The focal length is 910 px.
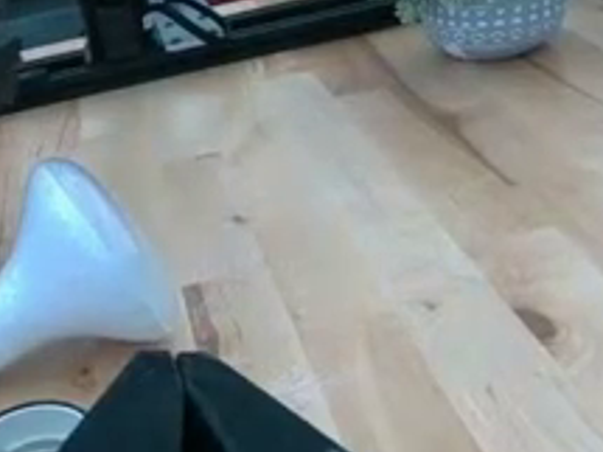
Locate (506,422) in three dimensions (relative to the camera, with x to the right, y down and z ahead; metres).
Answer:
(0.069, 0.069, 0.347)

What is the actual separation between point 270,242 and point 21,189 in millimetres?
191

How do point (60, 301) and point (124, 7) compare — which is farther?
point (124, 7)

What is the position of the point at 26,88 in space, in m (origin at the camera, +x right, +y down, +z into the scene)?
(-0.217, -0.110, 0.702)

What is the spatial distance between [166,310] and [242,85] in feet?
1.017

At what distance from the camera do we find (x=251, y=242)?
1.564 ft

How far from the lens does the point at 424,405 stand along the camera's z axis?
1.171ft

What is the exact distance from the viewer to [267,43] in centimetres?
73.3

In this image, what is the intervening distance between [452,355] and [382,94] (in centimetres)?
27.8

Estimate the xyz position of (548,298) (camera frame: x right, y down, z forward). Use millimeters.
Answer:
(98, 30, 410)

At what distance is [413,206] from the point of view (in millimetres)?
493

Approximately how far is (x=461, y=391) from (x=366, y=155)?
213mm

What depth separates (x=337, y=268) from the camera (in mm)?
449

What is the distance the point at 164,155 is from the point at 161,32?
21.3 centimetres

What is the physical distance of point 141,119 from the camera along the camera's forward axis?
25.29 inches

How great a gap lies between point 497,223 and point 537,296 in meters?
0.065

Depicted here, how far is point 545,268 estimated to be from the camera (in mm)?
432

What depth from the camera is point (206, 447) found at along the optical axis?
8.3 centimetres

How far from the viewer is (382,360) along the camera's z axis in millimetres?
383
